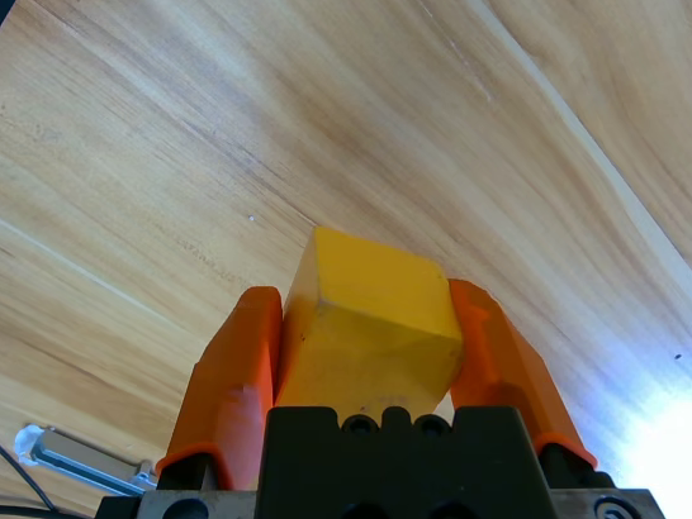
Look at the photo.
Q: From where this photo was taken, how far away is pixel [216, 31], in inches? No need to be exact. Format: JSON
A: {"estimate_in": 8}
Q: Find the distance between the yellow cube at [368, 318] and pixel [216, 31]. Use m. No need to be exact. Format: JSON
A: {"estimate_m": 0.15}
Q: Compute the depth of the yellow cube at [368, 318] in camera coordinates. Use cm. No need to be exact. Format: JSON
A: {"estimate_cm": 11}
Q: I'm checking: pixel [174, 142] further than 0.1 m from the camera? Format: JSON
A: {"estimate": true}
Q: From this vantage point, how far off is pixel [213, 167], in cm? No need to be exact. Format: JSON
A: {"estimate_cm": 23}
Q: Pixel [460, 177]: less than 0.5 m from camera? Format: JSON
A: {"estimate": true}
